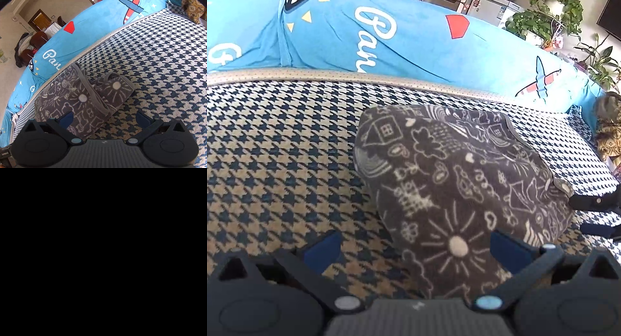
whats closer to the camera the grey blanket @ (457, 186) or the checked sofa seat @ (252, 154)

The grey blanket.

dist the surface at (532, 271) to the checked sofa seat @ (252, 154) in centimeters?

29.8 centimetres.

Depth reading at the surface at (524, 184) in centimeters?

24.7 centimetres.

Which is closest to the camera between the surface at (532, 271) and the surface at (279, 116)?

The surface at (532, 271).

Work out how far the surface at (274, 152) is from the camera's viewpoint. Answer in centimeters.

25.5 centimetres.

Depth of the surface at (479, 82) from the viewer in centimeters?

53.3 centimetres.

